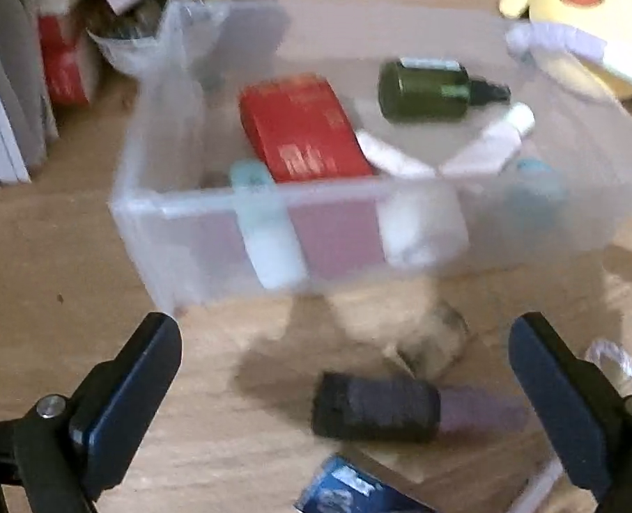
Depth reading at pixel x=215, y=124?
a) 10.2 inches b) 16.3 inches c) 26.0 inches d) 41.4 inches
a)
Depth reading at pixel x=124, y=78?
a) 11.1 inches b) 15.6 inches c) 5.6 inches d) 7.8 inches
a)
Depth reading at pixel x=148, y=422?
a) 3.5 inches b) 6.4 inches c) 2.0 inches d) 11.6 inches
a)
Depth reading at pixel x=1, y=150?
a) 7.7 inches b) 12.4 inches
a)
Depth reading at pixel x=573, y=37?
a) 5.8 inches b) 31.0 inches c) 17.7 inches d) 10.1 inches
d)
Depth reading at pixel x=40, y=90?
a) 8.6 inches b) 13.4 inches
a)
